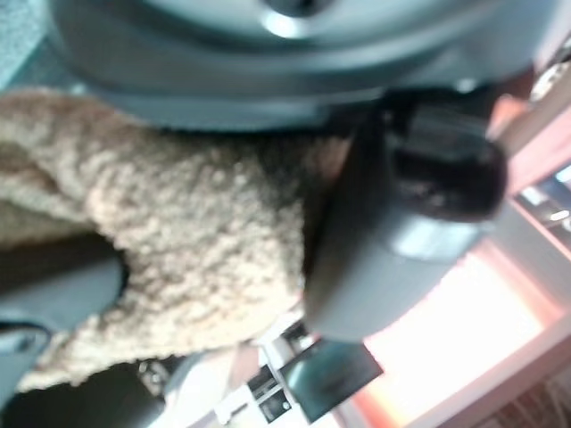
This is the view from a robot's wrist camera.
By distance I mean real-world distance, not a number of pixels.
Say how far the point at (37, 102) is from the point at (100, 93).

3.5 centimetres.

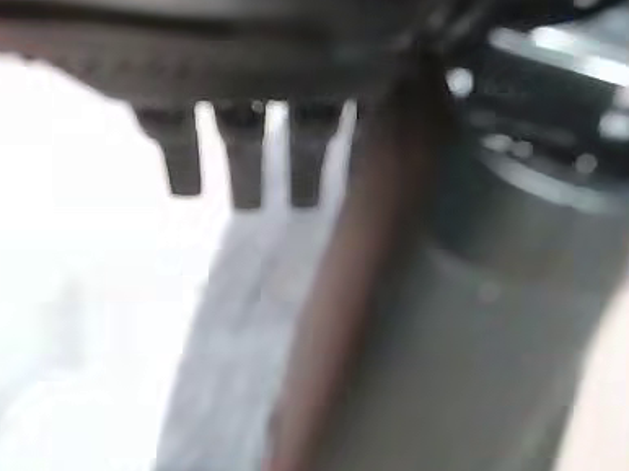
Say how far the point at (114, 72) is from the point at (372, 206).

3.7 centimetres.

